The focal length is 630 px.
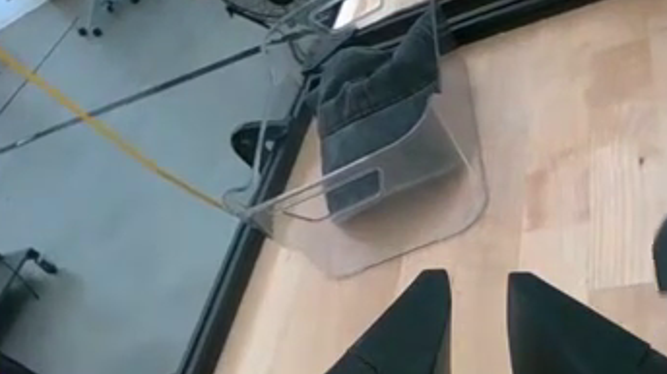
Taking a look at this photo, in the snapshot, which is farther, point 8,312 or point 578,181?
point 8,312

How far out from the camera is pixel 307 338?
483 millimetres

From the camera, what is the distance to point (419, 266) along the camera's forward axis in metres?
0.457

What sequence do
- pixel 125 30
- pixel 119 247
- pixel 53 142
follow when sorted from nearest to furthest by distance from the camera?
1. pixel 119 247
2. pixel 53 142
3. pixel 125 30

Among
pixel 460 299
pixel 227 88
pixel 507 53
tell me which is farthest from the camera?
pixel 227 88

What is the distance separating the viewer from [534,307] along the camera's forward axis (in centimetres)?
8.5

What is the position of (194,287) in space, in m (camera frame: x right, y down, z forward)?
(-0.476, 0.353, 2.274)

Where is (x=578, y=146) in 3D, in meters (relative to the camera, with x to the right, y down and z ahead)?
(0.178, -0.030, 0.437)

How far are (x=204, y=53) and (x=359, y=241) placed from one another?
3.431 meters

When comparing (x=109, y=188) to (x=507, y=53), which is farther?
(x=109, y=188)

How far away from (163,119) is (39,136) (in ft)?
4.809

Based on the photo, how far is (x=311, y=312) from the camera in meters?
0.497

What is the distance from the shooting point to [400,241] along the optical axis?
0.456m

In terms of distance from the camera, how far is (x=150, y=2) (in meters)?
5.106

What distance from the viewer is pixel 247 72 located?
321.5cm

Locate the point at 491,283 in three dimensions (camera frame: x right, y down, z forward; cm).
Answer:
(10.6, 6.5, 41.0)

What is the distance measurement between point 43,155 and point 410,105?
4150 mm

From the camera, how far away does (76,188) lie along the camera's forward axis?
3492mm

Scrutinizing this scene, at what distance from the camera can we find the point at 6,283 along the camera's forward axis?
288.6cm

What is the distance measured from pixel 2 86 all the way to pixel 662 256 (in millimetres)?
6366

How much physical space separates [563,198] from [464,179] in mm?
69

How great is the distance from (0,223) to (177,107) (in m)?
1.265

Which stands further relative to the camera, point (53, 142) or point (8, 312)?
point (53, 142)
